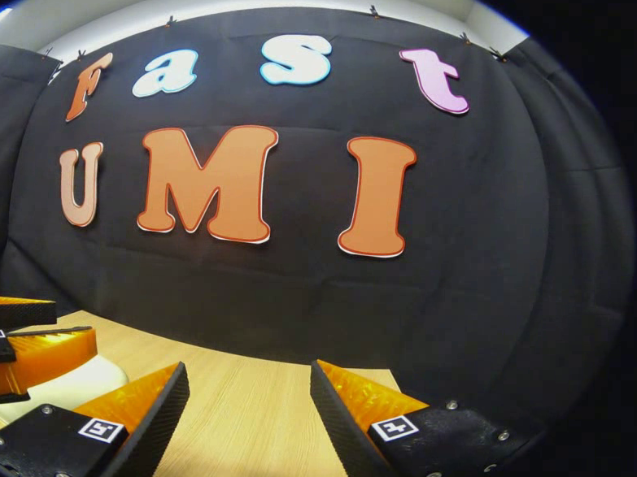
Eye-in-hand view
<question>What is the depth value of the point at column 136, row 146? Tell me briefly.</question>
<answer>555 mm from the camera.</answer>
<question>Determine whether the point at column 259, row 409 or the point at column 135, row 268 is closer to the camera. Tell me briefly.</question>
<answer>Looks like the point at column 259, row 409.</answer>
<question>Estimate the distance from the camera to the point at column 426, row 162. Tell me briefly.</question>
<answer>The depth is 550 mm.</answer>
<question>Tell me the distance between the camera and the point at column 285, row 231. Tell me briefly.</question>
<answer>Roughly 572 mm from the viewpoint.</answer>
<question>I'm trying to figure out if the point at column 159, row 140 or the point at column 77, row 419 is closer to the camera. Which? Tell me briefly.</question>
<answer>I'd say the point at column 77, row 419.</answer>
